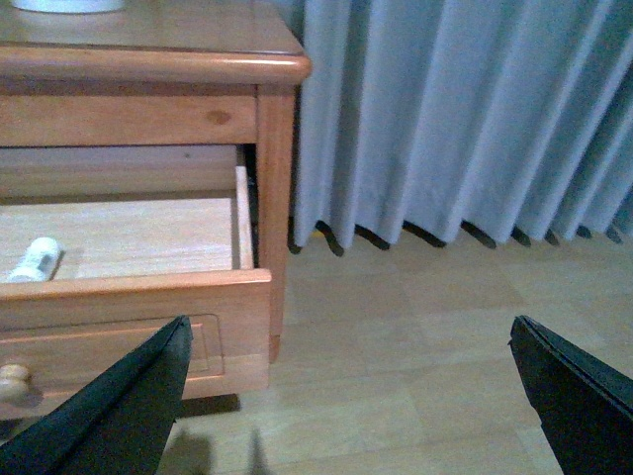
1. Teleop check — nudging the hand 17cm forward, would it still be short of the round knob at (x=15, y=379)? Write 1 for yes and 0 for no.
0
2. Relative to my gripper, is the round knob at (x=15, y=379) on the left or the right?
left
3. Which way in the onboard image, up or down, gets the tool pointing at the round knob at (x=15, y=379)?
down
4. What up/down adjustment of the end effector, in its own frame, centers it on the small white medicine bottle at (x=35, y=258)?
down by 13.6cm
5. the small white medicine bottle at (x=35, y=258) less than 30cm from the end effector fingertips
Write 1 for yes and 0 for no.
0
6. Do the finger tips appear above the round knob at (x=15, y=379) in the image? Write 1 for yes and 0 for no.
1
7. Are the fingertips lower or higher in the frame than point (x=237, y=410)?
higher
